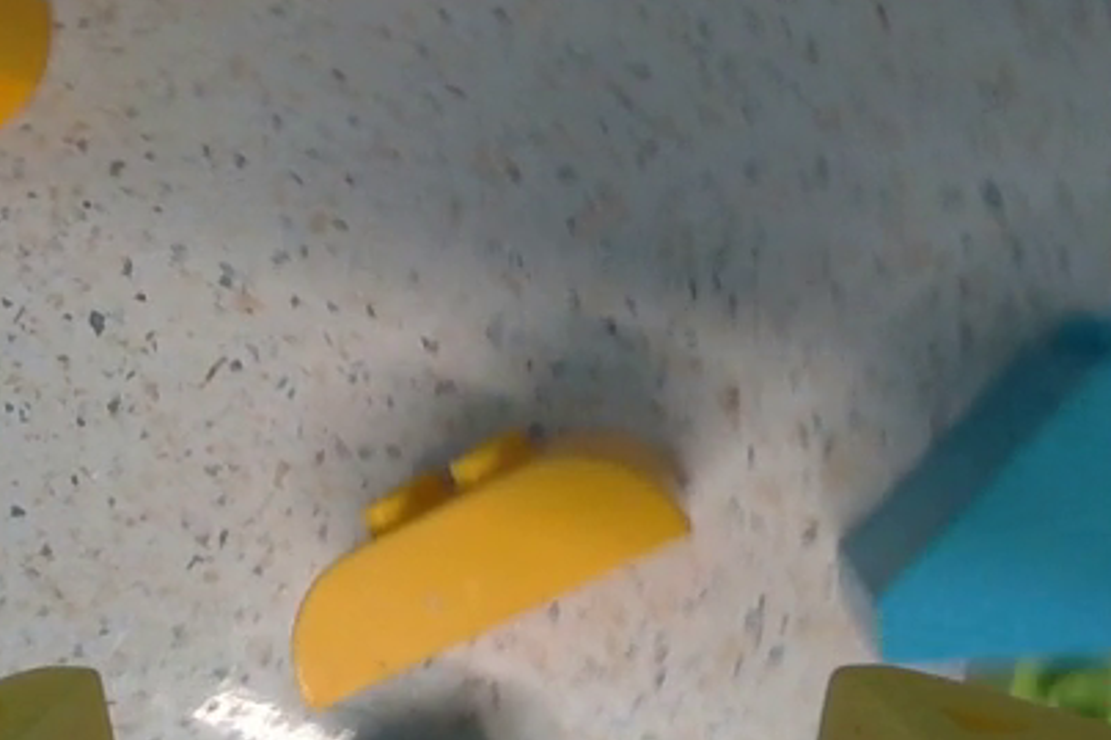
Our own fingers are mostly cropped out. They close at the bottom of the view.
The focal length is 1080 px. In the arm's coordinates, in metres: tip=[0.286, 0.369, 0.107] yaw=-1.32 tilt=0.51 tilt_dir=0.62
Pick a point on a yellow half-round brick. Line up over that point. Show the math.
Yellow half-round brick: at (485, 568)
Spot straight below the gripper: (546, 572)
Error right in the picture ~ -0.009 m
Error up in the picture ~ 0.000 m
Picture right, in the arm's axes = (cos(yaw), sin(yaw)) = (cos(-1.32), sin(-1.32)) = (0.248, -0.969)
Picture up, in the arm's axes = (-sin(yaw), cos(yaw)) = (0.969, 0.248)
Move = error right * picture right + error up * picture up = -0.009 * (0.248, -0.969) + 0.000 * (0.969, 0.248) = (-0.002, 0.009) m
New position = tip + move = (0.286, 0.369) + (-0.002, 0.009) = (0.284, 0.378) m
Distance to move = sqrt((-0.002)**2 + 0.009**2) = 0.009 m
Lined up to begin with (within 0.02 m)? 0.009 < 0.02, so yes
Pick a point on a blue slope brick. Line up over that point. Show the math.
Blue slope brick: at (1062, 504)
Spot straight below the gripper: (546, 572)
Error right in the picture ~ 0.068 m
Error up in the picture ~ 0.011 m
Picture right, in the arm's axes = (cos(yaw), sin(yaw)) = (cos(-1.32), sin(-1.32)) = (0.248, -0.969)
Picture up, in the arm's axes = (-sin(yaw), cos(yaw)) = (0.969, 0.248)
Move = error right * picture right + error up * picture up = 0.068 * (0.248, -0.969) + 0.011 * (0.969, 0.248) = (0.028, -0.063) m
New position = tip + move = (0.286, 0.369) + (0.028, -0.063) = (0.314, 0.306) m
Distance to move = sqrt(0.028**2 + (-0.063)**2) = 0.069 m
Lined up to begin with (within 0.02 m)? 0.069 >= 0.02, so no
